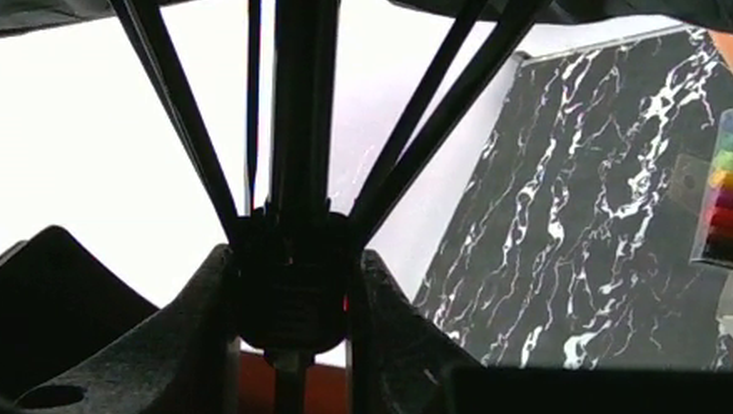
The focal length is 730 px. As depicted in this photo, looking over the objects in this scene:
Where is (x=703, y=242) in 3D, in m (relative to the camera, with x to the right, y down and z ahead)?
(0.199, 0.021, 0.436)

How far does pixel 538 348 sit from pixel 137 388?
24.67 inches

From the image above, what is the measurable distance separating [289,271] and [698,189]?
566 millimetres

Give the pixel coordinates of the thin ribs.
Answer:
(127,20)

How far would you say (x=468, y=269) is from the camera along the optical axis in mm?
805

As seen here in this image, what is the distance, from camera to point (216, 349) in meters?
0.10

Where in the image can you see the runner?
[293,271]

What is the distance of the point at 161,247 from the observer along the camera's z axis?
2.517 feet

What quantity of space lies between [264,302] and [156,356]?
0.05 m

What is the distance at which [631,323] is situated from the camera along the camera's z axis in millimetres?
600

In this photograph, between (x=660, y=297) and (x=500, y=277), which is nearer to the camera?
(x=660, y=297)

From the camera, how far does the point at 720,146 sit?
45.7 cm

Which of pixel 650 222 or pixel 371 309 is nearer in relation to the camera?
pixel 371 309

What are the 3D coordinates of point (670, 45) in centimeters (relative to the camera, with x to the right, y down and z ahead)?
(30.6, -16.3, 73.6)

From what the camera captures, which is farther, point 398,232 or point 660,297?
point 398,232

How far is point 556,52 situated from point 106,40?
1.733 ft

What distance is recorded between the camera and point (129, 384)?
0.252 ft

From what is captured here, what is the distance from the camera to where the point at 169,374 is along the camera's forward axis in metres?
0.08

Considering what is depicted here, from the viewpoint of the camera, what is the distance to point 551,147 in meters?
0.80
